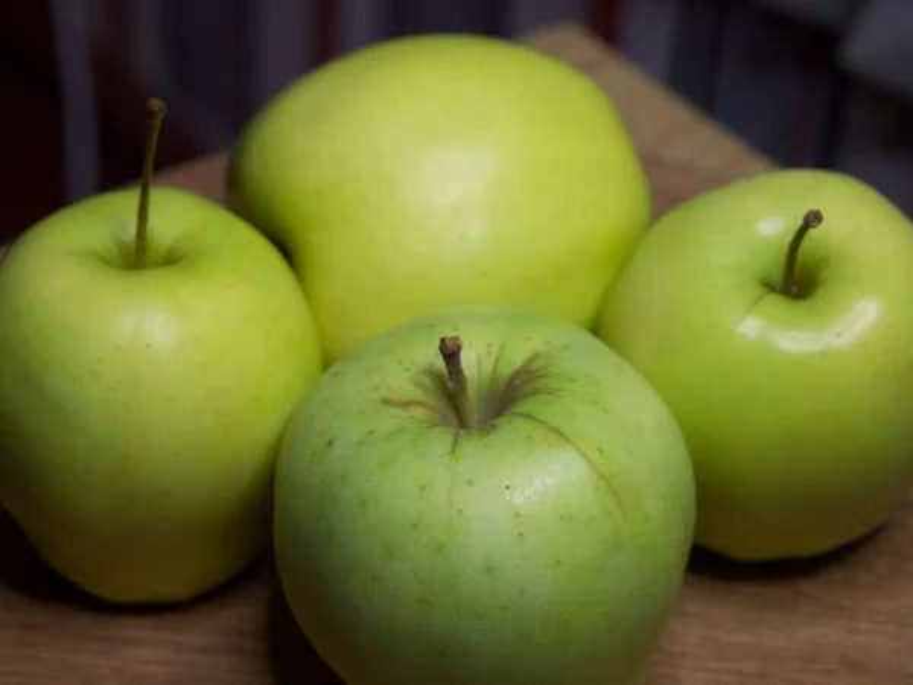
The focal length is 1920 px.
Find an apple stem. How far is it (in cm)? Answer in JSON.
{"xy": [146, 180], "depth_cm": 33.9}
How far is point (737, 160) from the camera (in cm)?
46.7
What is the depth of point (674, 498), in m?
0.322
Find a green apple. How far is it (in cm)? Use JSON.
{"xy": [442, 184], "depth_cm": 35.7}
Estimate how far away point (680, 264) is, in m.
0.355
